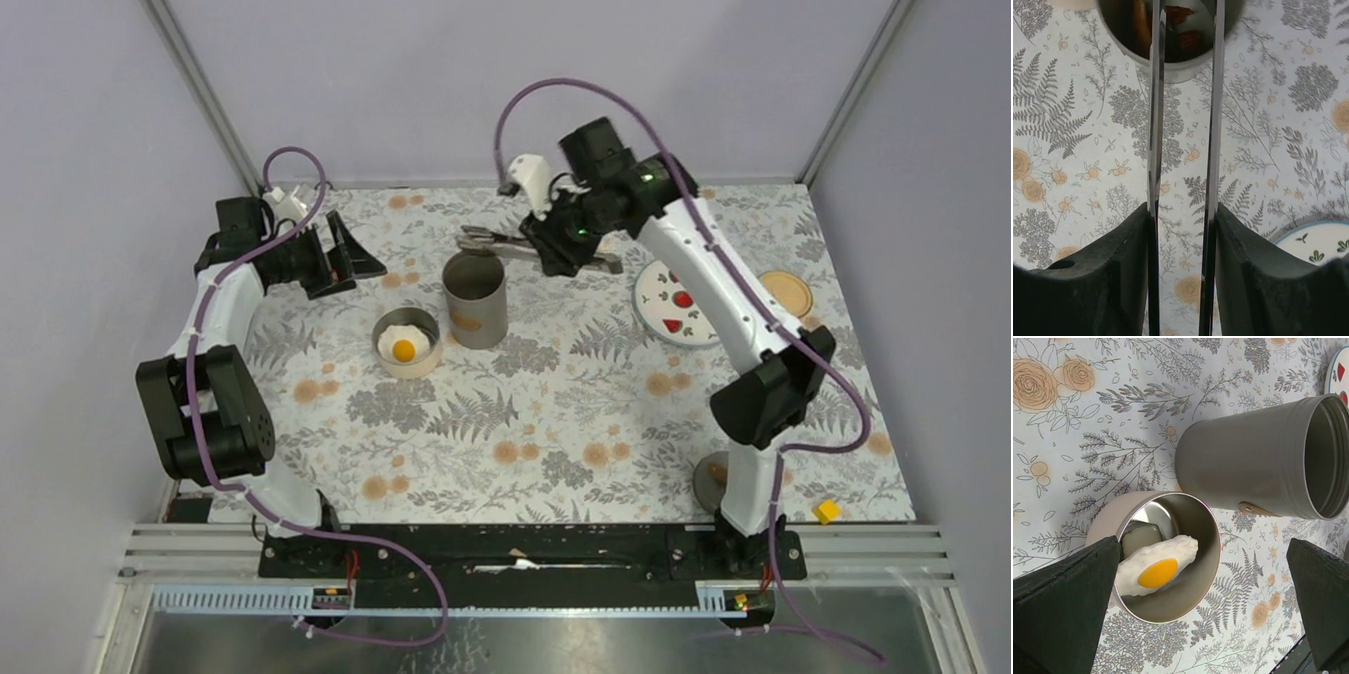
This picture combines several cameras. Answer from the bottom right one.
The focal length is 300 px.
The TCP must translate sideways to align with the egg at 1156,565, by 4.4 cm to the left.
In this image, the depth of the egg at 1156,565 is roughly 26.6 cm.
